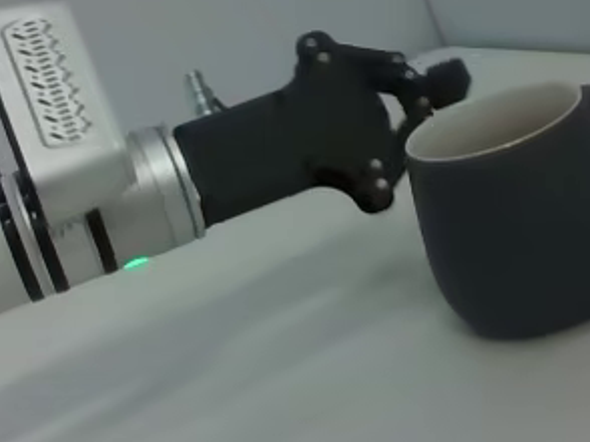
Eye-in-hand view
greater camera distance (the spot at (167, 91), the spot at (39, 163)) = spot at (167, 91)
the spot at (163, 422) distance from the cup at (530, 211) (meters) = 0.201
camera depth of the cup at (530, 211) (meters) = 0.491
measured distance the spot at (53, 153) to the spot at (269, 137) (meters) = 0.105
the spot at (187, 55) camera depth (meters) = 0.922
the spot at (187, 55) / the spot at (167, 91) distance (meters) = 0.032
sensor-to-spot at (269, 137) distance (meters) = 0.545
